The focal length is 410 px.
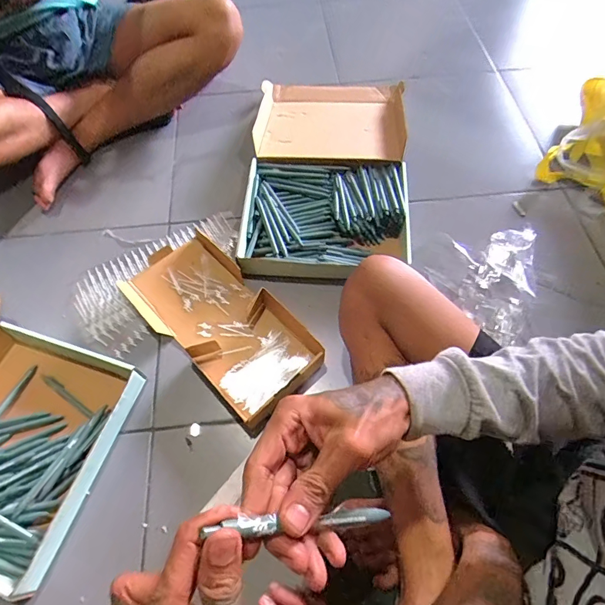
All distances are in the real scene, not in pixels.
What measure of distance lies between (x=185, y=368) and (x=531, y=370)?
1.645 ft

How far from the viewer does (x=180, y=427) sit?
612mm

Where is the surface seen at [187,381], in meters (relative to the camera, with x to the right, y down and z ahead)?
(-0.182, 0.125, 0.651)

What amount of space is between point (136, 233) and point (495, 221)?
28.02 inches

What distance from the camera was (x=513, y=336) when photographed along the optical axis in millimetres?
667

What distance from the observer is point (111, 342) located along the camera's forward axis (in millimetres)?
690

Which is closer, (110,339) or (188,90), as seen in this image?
(110,339)

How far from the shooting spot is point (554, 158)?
78.5 cm

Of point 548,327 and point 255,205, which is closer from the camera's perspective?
point 548,327

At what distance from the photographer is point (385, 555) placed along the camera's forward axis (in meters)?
0.504

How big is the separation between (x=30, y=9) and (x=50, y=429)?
0.765 m

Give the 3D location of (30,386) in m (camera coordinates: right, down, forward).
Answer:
(-0.429, 0.133, 0.645)

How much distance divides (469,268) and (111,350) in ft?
2.050

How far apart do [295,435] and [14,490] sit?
1.688 feet

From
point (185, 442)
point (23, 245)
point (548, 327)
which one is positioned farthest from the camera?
point (23, 245)

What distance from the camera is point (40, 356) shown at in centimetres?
66.4

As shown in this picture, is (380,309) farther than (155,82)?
No

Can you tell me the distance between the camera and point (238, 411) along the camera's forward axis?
61.7cm

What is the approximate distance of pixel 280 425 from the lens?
0.909 feet

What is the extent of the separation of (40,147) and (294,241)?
1.716 feet

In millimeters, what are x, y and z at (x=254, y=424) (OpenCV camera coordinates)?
(-71, 181, 606)

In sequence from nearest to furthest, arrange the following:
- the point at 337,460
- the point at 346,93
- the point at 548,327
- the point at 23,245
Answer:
the point at 337,460
the point at 548,327
the point at 23,245
the point at 346,93

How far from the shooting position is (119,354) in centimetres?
68.2
